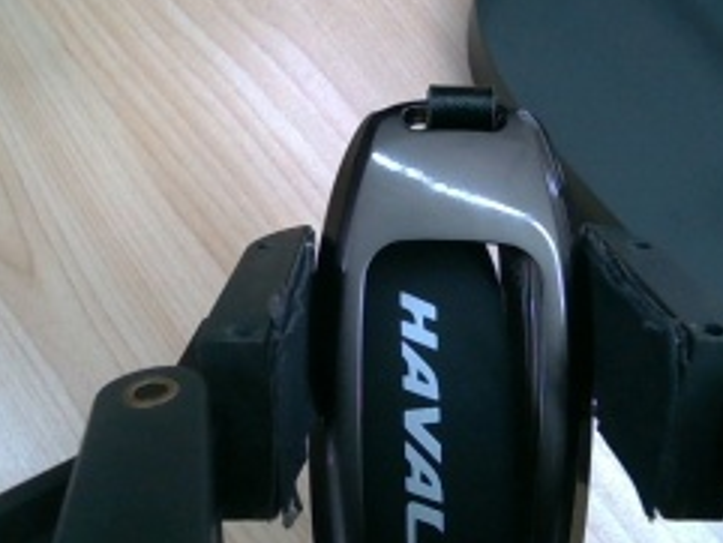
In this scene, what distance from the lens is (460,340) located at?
3.43 inches

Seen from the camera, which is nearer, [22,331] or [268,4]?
[22,331]

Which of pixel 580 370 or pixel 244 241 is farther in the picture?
pixel 244 241

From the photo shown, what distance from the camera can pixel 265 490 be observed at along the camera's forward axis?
76 millimetres

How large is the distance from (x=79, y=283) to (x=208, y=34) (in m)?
0.108

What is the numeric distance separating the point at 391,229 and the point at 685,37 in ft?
0.724

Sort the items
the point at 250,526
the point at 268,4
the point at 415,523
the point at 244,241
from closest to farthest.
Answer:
the point at 415,523 → the point at 250,526 → the point at 244,241 → the point at 268,4

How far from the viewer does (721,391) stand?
6.8 cm

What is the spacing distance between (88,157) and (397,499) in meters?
0.207

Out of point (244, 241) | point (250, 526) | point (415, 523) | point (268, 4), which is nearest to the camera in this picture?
point (415, 523)

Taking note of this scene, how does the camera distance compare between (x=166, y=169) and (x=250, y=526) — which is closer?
(x=250, y=526)

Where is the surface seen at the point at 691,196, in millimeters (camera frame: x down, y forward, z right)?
(-28, 235, 123)

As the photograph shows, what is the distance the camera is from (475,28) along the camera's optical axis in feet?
0.769

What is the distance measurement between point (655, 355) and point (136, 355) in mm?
193

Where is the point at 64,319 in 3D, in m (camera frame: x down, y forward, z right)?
(0.016, 0.234, -0.104)

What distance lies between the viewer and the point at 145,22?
0.260 meters

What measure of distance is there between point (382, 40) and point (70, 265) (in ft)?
0.474

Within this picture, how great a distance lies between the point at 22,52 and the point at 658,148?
25.0 cm

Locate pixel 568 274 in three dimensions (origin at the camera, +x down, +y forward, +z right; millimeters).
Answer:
(0, 88, 28)

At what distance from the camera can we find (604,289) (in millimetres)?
84

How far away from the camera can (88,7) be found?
0.262 metres

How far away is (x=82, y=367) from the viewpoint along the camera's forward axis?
0.230 meters

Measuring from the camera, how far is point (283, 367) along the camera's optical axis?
0.252ft
